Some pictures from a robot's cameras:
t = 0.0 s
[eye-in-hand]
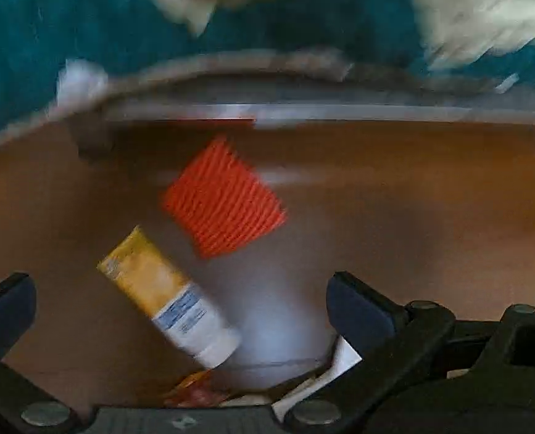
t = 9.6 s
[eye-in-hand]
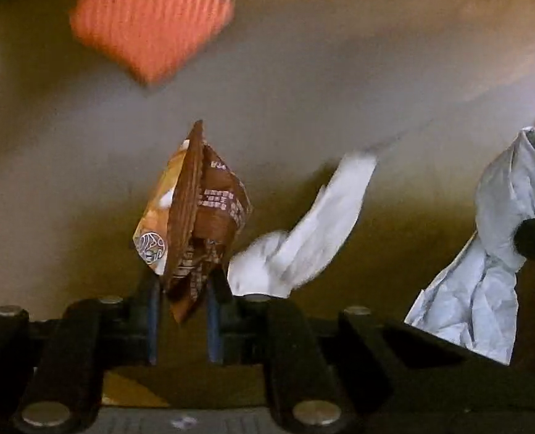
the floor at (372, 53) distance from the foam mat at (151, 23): 19.7 centimeters.
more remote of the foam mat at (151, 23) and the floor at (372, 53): The floor.
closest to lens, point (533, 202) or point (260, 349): Point (260, 349).
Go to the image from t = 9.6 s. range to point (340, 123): 37.6 centimeters.
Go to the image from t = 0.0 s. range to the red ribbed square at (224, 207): 44.1 centimeters.
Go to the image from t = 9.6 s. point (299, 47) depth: 36.3 centimeters.
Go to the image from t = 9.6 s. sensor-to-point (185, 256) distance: 14.3 centimeters.
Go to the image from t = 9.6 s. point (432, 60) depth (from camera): 41.5 centimeters.
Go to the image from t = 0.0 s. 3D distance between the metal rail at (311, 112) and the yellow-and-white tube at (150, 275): 19.2 centimeters.
